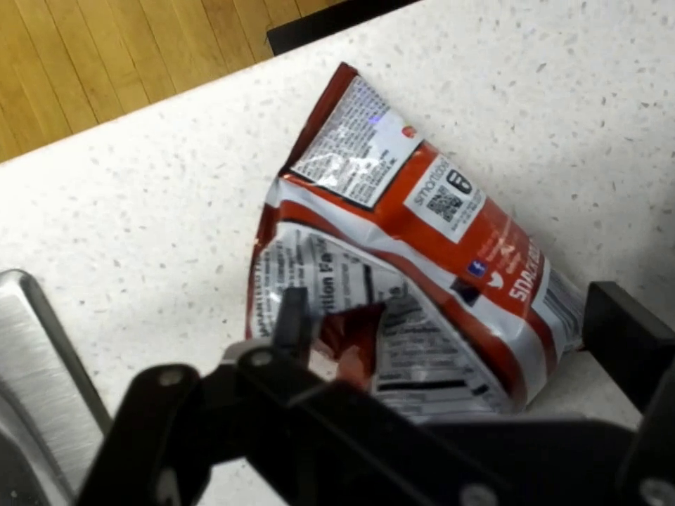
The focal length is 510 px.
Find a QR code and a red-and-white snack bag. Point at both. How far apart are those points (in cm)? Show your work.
QR code: pixel (444, 202), depth ≈ 18.0 cm
Red-and-white snack bag: pixel (441, 296), depth ≈ 16.4 cm
Gap in the image plane ≈ 3.2 cm
Depth gap = 18.0 - 16.4 = 1.6 cm
Distance = √(gap in the image plane² + depth gap²) = √(3.2² + 1.6²) = 3.6 cm
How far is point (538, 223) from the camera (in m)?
0.216
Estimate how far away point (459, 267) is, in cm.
17.2
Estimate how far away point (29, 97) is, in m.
1.085
